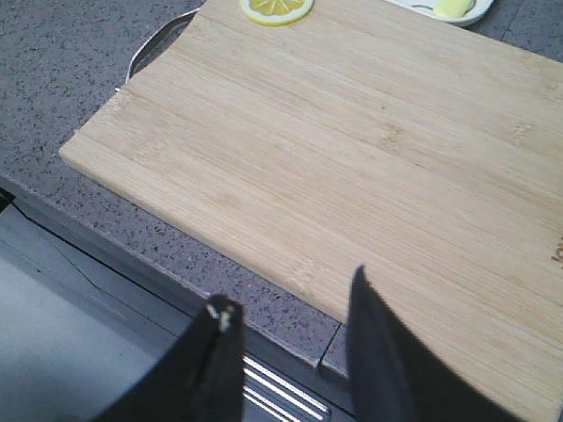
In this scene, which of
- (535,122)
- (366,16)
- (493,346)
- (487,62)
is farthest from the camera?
(366,16)

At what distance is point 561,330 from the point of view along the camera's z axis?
0.279 m

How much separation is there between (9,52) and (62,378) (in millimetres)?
906

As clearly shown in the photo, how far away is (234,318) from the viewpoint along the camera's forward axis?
0.333 ft

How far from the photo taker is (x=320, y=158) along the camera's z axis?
338mm

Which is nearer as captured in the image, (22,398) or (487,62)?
(487,62)

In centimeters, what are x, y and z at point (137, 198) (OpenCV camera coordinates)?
(-9.2, -0.8, 33.5)

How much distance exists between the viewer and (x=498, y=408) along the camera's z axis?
7.1 centimetres

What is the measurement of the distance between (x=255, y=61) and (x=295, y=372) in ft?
0.715

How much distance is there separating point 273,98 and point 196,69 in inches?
2.51

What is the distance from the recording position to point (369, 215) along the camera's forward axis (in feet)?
1.039

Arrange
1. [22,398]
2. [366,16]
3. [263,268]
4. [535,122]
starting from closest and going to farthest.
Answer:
[263,268]
[535,122]
[366,16]
[22,398]

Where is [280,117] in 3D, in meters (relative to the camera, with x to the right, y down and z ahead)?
(0.000, -0.064, 0.356)

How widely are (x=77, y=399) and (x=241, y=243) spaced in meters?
0.978

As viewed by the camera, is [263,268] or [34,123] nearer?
[263,268]

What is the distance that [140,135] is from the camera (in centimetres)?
35.4

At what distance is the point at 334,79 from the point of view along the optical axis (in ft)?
1.215

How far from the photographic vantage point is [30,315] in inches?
47.57

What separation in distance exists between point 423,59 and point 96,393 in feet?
3.357

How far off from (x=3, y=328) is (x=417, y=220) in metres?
1.157

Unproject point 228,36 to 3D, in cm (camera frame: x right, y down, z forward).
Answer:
(-4.0, -13.3, 39.5)

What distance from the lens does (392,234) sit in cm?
31.0

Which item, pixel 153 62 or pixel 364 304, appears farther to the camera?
pixel 153 62
